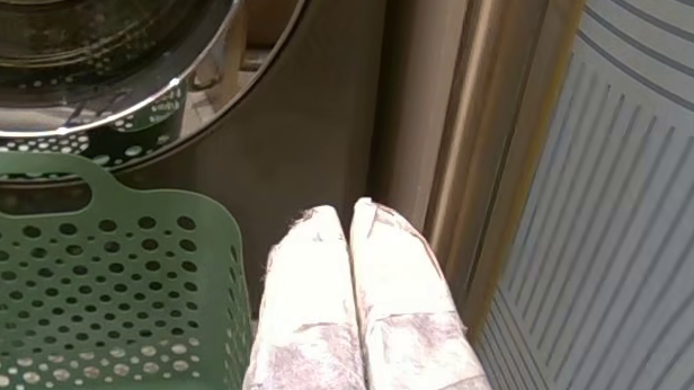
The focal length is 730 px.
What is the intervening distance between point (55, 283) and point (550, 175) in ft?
1.81

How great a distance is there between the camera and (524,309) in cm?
44.0

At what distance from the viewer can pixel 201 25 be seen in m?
0.67

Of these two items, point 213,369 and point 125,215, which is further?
point 213,369

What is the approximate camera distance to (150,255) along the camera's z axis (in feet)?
2.44

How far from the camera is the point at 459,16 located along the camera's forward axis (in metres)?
0.71

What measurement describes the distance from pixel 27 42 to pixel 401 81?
0.38 meters

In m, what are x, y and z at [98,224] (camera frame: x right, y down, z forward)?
(-0.248, 0.030, 0.706)

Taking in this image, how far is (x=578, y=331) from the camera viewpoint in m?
0.38

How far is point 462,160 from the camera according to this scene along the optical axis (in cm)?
43.3

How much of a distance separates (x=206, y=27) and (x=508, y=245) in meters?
0.36

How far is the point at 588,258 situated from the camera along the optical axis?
0.37m

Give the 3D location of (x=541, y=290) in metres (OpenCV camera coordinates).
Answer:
(0.108, 0.054, 0.415)

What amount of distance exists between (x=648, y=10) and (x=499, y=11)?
0.09 m

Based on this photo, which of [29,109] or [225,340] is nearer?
[29,109]

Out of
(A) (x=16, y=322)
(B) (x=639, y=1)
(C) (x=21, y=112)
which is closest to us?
(B) (x=639, y=1)

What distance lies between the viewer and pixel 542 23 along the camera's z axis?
0.37 metres

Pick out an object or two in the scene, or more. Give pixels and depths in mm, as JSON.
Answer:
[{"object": "laundry basket", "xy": [36, 320], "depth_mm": 769}]
